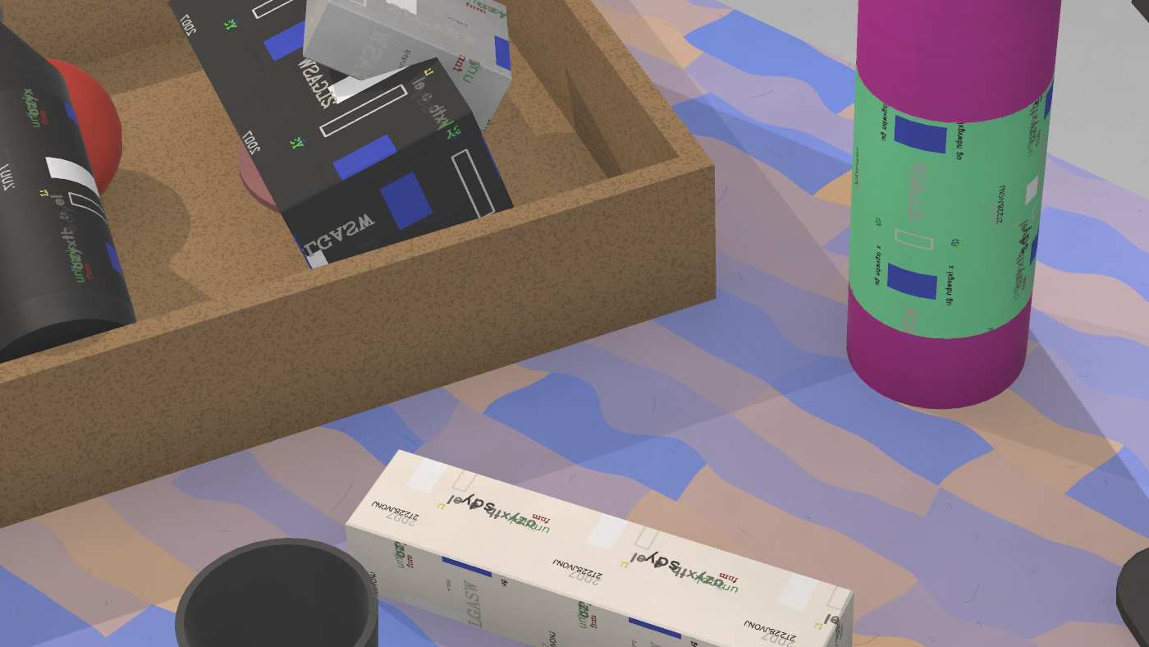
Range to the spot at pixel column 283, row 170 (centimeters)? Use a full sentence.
The spot at pixel column 283, row 170 lies at roughly 108.9 cm from the camera.
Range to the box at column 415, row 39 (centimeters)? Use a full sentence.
The box at column 415, row 39 lies at roughly 110.4 cm from the camera.
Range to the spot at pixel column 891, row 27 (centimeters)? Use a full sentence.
The spot at pixel column 891, row 27 lies at roughly 94.7 cm from the camera.
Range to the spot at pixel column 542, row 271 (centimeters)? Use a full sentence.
The spot at pixel column 542, row 271 lies at roughly 106.8 cm from the camera.
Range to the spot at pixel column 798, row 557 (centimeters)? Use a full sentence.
The spot at pixel column 798, row 557 lies at roughly 100.5 cm from the camera.
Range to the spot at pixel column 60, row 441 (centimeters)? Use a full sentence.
The spot at pixel column 60, row 441 lies at roughly 102.1 cm from the camera.
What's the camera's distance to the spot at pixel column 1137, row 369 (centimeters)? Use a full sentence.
From the viewpoint of this photo, the spot at pixel column 1137, row 369 is 107.5 cm away.
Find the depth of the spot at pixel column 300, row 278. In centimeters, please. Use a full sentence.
Relative to the camera, the spot at pixel column 300, row 278 sits at a depth of 102.8 cm.
